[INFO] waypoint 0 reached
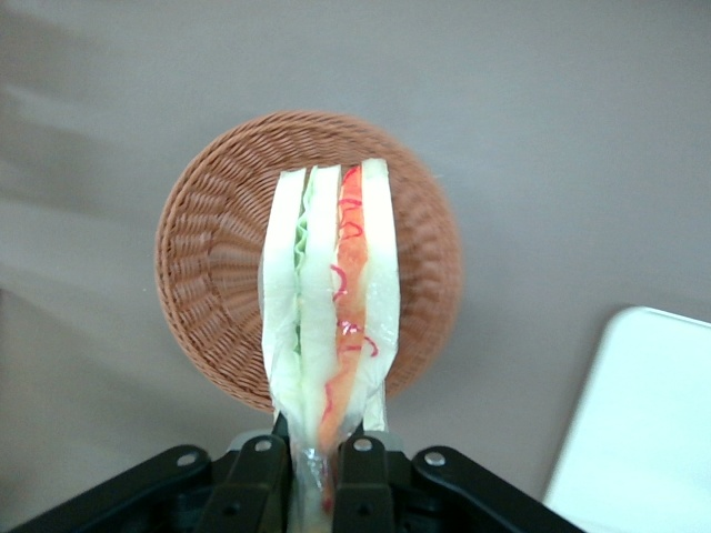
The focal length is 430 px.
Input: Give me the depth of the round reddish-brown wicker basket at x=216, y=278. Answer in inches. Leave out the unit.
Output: 18.0
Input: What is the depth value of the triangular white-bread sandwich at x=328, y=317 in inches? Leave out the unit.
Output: 5.7
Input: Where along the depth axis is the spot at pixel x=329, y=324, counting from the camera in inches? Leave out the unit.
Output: 5.7
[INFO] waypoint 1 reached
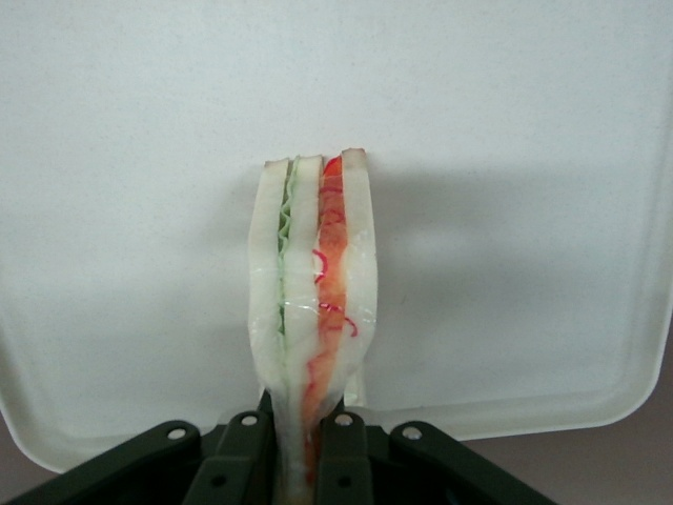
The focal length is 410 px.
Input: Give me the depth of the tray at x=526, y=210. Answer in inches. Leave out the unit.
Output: 8.3
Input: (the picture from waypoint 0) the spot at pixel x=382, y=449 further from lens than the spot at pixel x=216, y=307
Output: no
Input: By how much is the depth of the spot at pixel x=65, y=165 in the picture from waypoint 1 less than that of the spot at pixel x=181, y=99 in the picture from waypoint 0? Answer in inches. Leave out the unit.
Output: 9.9
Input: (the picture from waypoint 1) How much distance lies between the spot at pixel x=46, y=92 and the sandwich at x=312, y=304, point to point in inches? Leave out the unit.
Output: 6.3
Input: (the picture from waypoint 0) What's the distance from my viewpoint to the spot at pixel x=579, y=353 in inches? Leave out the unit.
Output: 17.7
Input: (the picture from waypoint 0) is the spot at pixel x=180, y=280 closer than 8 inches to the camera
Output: no
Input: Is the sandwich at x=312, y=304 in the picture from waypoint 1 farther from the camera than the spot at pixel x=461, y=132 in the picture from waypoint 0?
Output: no
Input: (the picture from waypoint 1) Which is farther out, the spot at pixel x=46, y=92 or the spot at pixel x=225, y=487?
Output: spot at pixel x=46, y=92
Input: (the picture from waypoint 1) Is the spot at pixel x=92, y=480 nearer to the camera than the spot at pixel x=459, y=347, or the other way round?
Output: spot at pixel x=92, y=480
